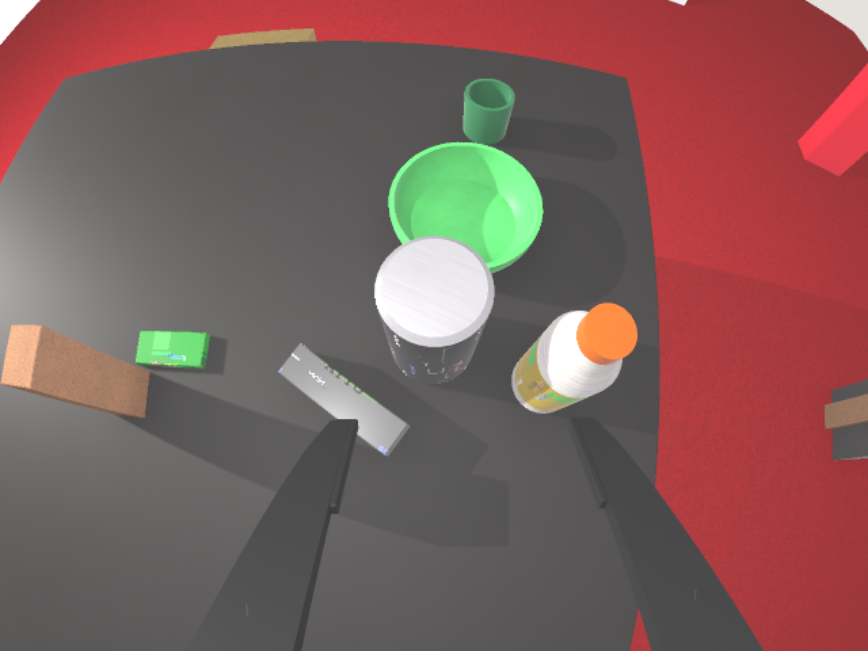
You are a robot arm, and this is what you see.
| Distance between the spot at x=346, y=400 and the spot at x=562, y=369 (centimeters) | 15.6 |
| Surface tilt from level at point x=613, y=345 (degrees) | 0 |
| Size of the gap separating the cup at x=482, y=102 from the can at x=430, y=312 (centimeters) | 18.0 |
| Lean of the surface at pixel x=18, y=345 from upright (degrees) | 90 |
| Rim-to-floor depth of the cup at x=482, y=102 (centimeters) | 4.8 |
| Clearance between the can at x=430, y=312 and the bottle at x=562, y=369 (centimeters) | 3.5 |
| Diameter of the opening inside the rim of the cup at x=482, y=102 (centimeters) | 4.1 |
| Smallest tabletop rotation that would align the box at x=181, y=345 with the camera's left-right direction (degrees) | 0 |
